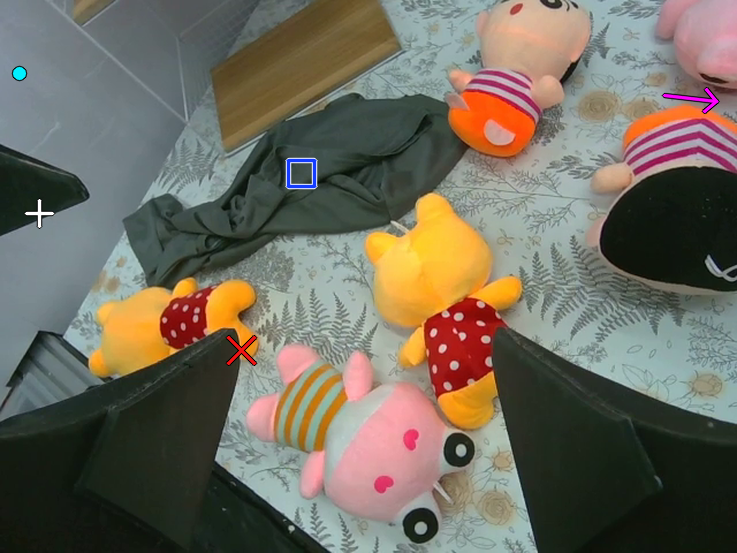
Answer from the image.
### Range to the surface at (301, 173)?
22.3 inches

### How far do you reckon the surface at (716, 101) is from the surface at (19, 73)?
31.4 inches

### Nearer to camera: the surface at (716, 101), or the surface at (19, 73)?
the surface at (716, 101)

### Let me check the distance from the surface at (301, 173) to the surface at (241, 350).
9.0 inches

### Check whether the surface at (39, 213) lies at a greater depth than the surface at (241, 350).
no

